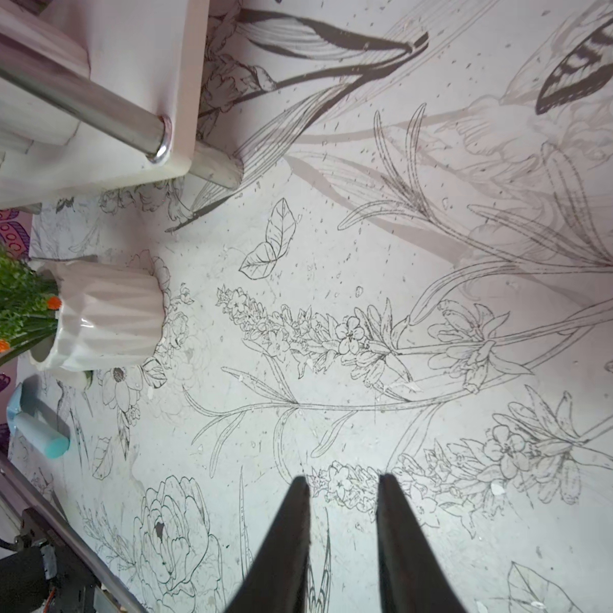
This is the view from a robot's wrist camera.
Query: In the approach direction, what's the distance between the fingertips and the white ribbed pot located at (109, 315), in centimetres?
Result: 19 cm forward.
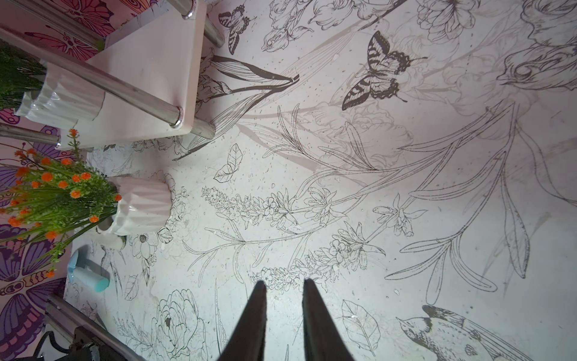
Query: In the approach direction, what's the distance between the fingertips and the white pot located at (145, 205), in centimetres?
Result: 21 cm forward.
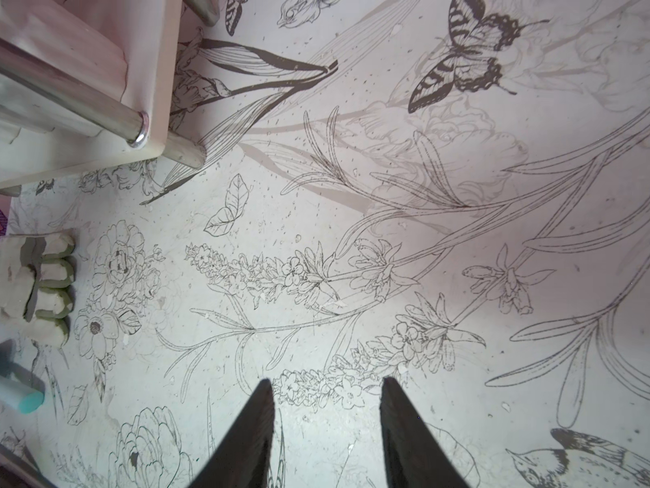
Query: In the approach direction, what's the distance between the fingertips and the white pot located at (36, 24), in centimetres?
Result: 18 cm forward.
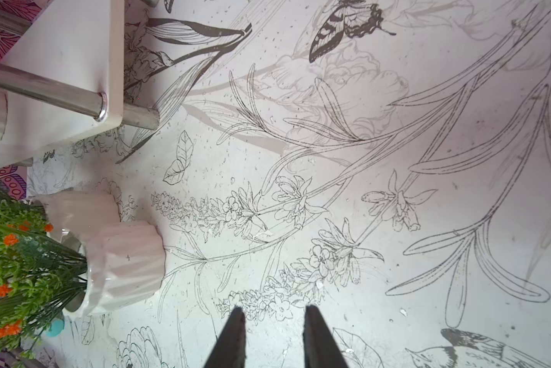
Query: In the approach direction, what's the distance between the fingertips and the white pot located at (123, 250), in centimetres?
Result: 15 cm forward.
